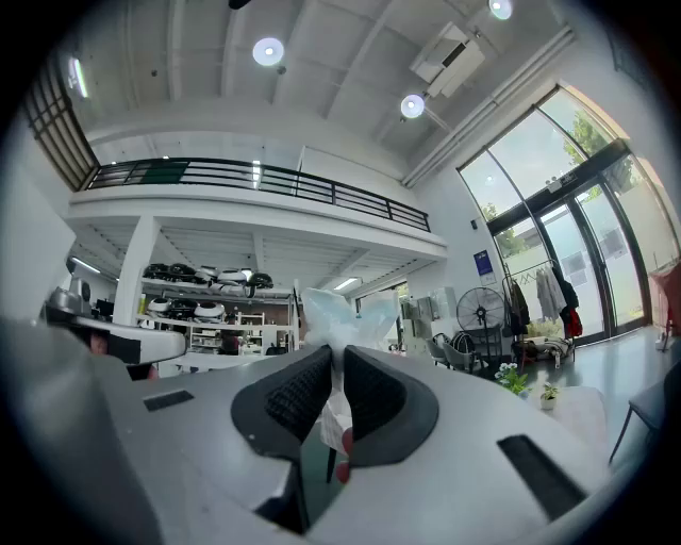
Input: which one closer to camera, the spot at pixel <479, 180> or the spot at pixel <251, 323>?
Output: It's the spot at pixel <479, 180>.
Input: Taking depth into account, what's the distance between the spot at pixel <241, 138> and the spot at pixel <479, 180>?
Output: It's about 6.38 m.
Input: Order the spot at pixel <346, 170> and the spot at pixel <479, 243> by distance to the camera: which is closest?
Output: The spot at pixel <479, 243> is nearer the lens.
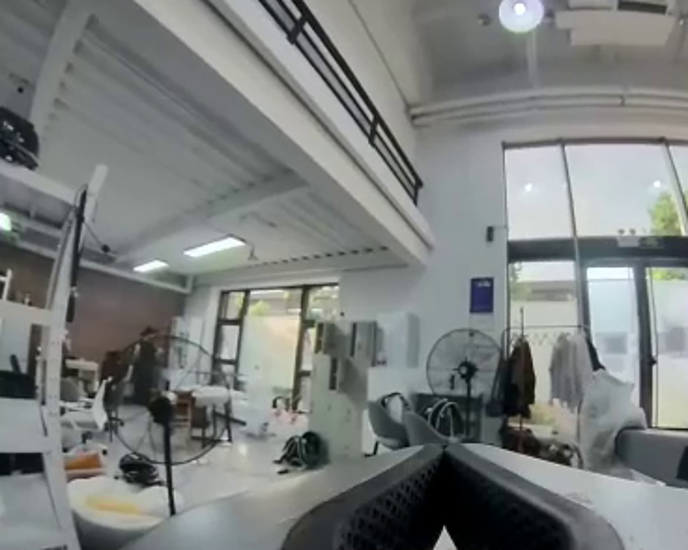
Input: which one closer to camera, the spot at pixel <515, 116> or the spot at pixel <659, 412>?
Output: It's the spot at pixel <659, 412>.
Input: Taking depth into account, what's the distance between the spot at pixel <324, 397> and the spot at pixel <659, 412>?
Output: It's about 4.29 m.
